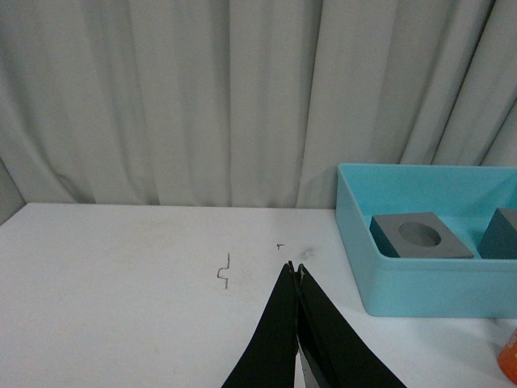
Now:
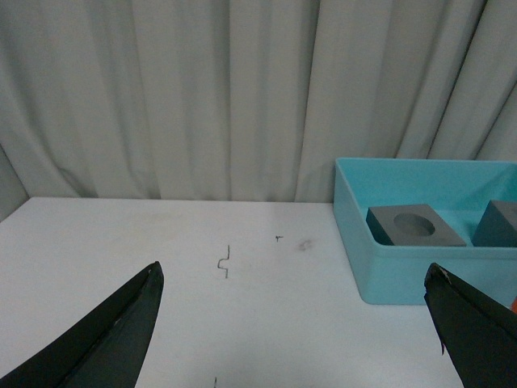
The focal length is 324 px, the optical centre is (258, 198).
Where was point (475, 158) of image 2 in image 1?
[481, 163]
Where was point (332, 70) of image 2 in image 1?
[335, 75]
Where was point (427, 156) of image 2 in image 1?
[432, 162]
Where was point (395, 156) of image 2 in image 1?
[399, 162]
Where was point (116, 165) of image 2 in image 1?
[114, 171]
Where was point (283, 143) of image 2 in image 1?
[285, 149]
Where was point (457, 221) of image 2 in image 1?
[463, 229]
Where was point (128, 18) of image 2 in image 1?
[125, 21]
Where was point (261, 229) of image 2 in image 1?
[261, 237]
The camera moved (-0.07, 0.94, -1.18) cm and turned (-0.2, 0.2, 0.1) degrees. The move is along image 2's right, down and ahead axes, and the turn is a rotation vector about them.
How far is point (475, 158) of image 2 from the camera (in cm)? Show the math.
Match in image 1: (481, 163)
Lens distortion: small
Corrected for the turn = (481, 163) rotated by (0.2, -0.2, -0.1) degrees = (479, 162)
Shift in x = 479 - 475 = 4 px, too small to triangulate
Depth by eye ~ 56.4 cm
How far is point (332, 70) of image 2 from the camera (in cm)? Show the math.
Match in image 1: (335, 75)
Lens distortion: small
Corrected for the turn = (335, 75) rotated by (0.2, -0.2, -0.1) degrees = (334, 74)
Shift in y = 74 - 70 = 4 px, too small to triangulate
Depth by eye ~ 45.5 cm
